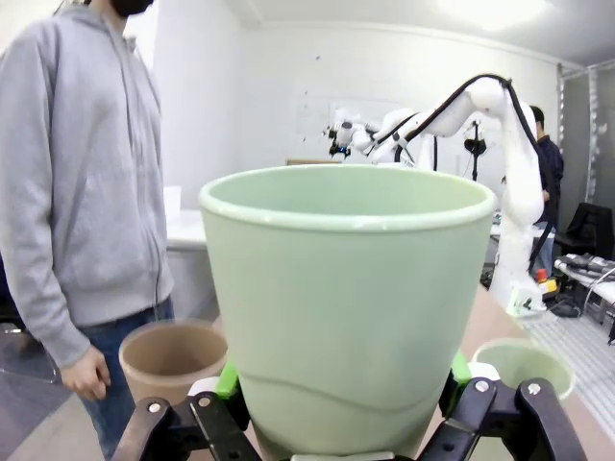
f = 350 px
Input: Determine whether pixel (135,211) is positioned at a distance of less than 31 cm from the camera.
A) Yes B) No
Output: B)
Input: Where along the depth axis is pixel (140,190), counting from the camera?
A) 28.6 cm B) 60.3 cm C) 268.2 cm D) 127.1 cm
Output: B)
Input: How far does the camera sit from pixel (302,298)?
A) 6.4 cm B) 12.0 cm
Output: A)
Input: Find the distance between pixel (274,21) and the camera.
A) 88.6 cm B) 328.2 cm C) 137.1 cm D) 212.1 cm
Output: B)
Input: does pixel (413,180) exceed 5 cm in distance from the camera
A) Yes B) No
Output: A)
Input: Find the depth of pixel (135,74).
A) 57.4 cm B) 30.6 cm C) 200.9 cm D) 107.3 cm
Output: A)
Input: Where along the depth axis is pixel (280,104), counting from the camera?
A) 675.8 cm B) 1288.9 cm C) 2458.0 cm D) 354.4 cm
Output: D)
